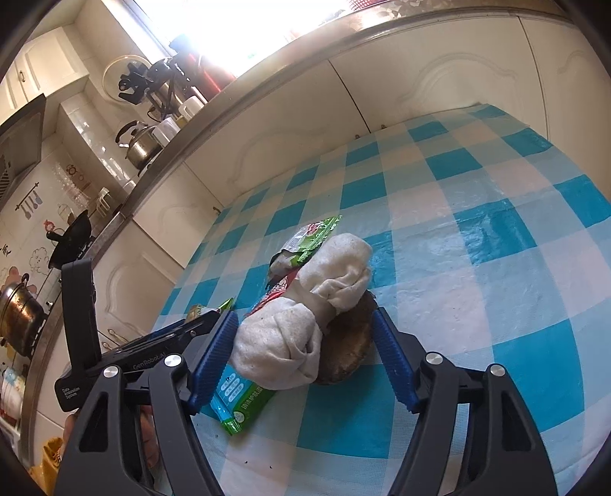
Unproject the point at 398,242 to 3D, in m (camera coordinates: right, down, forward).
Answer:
(0.073, -0.009, 0.180)

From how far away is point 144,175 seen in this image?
0.508 metres

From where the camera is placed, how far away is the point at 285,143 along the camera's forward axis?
0.427 metres

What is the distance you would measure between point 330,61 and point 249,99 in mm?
162

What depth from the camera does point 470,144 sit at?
0.686 ft

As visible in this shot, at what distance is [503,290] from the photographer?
4.06 inches

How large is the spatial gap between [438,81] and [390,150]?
0.584ft

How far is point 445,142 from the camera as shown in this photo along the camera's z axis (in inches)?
9.43

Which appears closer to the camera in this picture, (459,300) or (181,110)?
(459,300)

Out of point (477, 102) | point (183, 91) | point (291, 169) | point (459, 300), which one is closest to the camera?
point (459, 300)

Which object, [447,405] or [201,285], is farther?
[201,285]

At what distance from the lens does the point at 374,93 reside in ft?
1.055

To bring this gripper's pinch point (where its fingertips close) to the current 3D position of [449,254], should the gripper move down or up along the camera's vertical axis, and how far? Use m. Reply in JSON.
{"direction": "up", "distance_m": 0.036}

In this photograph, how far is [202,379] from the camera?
6.8 centimetres

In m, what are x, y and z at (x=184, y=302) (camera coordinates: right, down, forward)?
(-0.182, 0.074, 0.312)

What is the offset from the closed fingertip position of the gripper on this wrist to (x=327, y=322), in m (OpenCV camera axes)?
(0.009, -0.002, -0.016)

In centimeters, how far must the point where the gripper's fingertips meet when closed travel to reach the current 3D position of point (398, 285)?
6.7

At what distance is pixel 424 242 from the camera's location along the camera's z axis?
164 mm

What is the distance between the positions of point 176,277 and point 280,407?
86.1 centimetres

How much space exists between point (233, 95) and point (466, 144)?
15.04 inches

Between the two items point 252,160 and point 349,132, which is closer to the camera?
point 349,132

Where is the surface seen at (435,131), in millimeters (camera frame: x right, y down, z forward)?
(186, -175, 269)

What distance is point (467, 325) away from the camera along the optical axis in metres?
0.105

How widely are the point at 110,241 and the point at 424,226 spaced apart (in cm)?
88.9

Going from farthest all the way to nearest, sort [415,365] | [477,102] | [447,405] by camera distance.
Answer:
1. [477,102]
2. [415,365]
3. [447,405]

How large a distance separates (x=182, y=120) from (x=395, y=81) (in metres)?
0.656

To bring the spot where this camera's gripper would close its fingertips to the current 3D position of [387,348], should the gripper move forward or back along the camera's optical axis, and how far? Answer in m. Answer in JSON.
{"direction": "back", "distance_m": 0.041}
